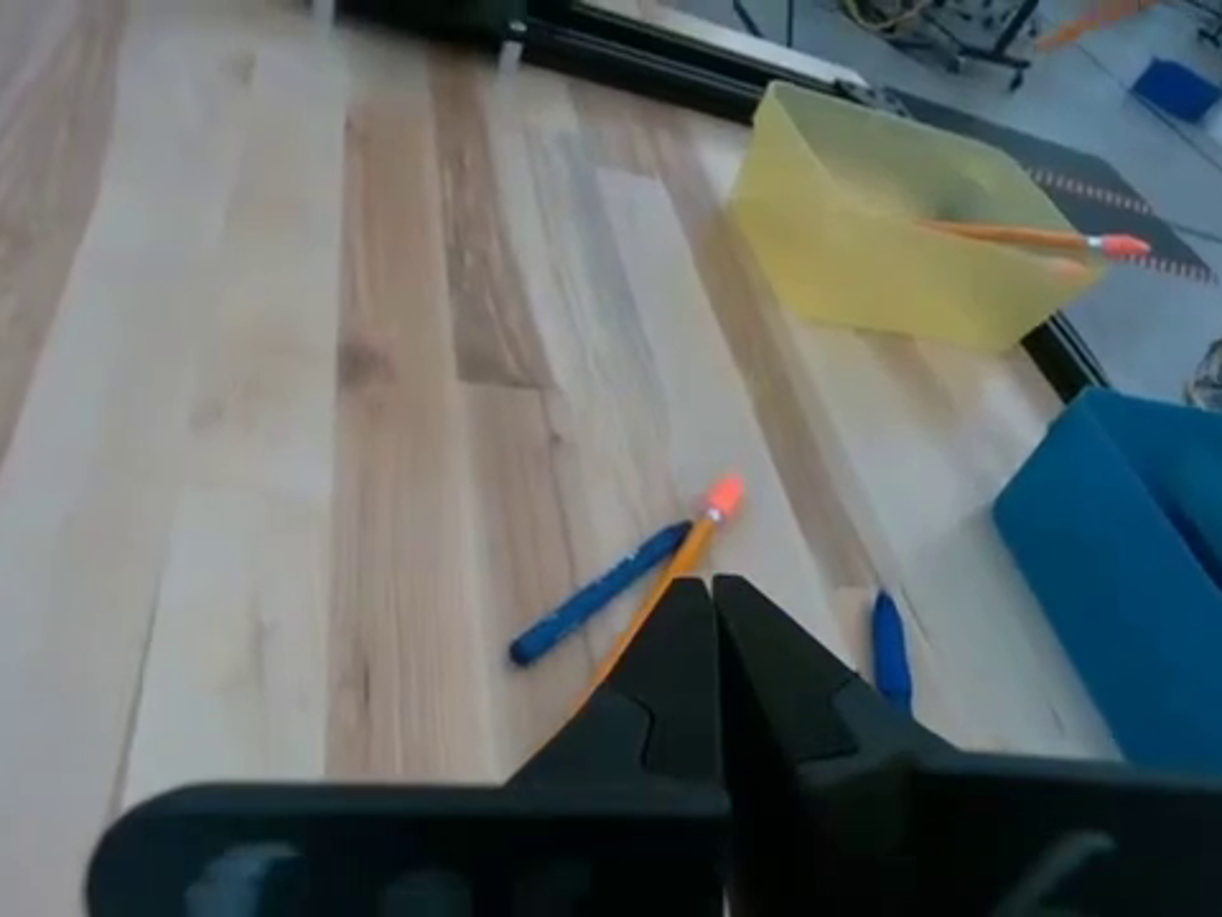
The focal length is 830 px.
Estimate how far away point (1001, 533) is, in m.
0.367
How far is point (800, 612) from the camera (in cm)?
29.4
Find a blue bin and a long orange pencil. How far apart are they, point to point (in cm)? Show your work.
Blue bin: pixel (1169, 85), depth ≈ 518.1 cm
Long orange pencil: pixel (724, 497), depth ≈ 30.6 cm
Offset in the image plane ≈ 431.0 cm
Depth offset = 518.1 − 30.6 = 487.5 cm
Straight-line distance = √(offset in the image plane² + depth offset²) = √(431.0² + 487.5²) = 650.7 cm
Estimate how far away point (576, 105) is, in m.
0.494
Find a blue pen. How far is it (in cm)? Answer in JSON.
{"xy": [660, 546], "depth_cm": 28.2}
